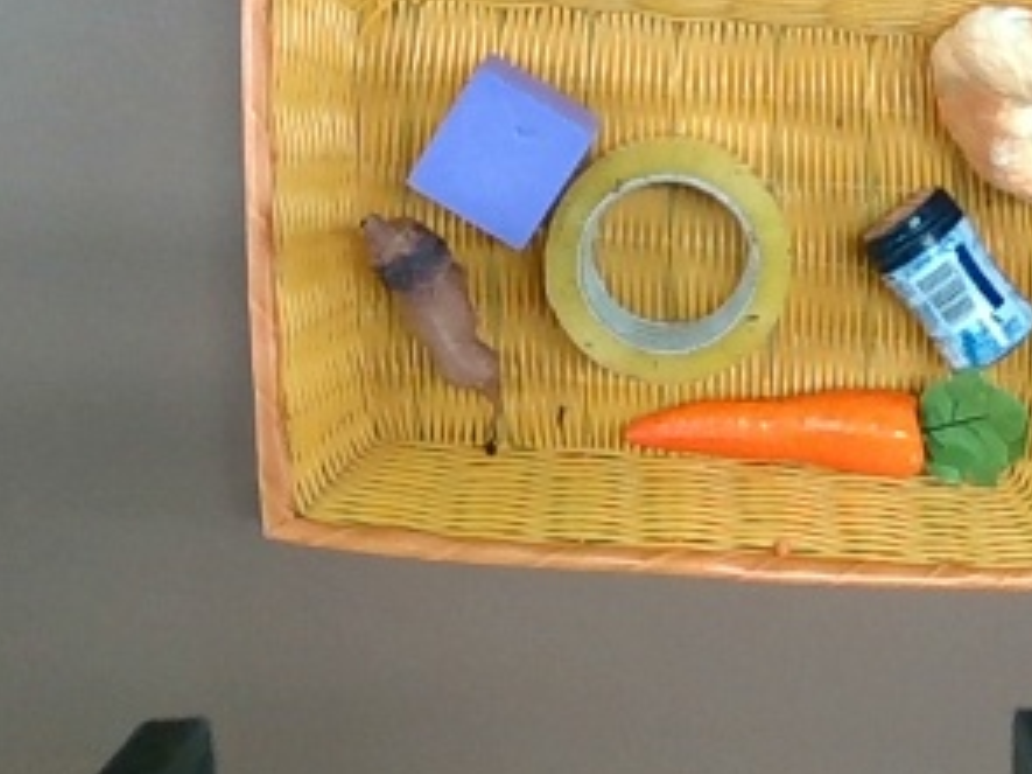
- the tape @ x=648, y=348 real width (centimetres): 11
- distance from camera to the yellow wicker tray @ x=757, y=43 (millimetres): 645
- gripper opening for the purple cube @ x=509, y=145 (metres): 0.06
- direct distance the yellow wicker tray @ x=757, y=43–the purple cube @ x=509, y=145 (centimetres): 13
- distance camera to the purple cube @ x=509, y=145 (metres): 0.59
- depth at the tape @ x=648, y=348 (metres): 0.63
